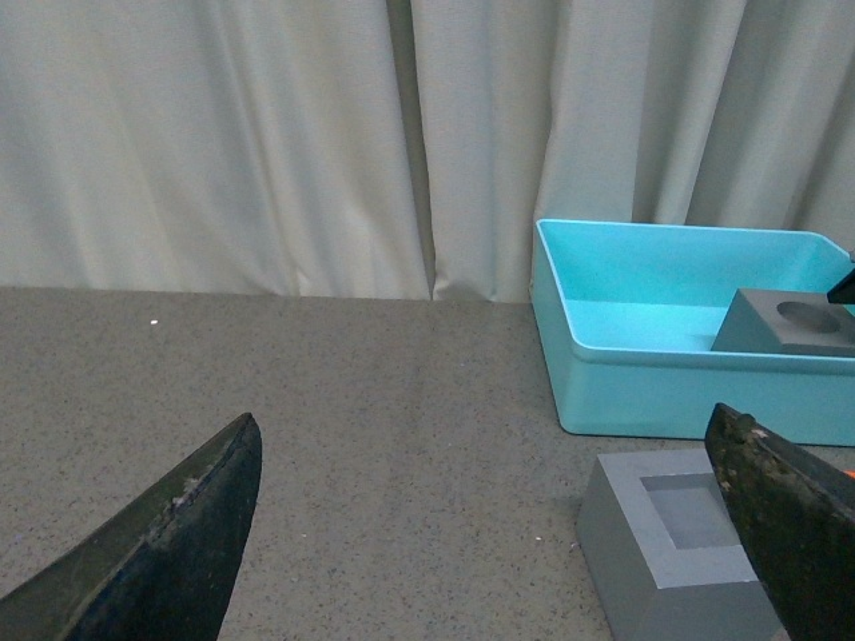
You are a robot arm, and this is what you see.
(1) In the left-right direction, how far is the square-recess cube at 669,566 from the fingers?
a. 0.119 m to the right
b. 0.119 m to the left
Solution: a.
(2) What forward advance puts the fingertips level with the square-recess cube at 669,566?
a. 0.186 m
b. 0.346 m
c. 0.100 m
d. 0.645 m
Solution: c.
(3) In this camera frame, is the square-recess cube at 669,566 above or below where the gripper is pointing, i.e. should it move up or down?
a. up
b. down
Solution: b.
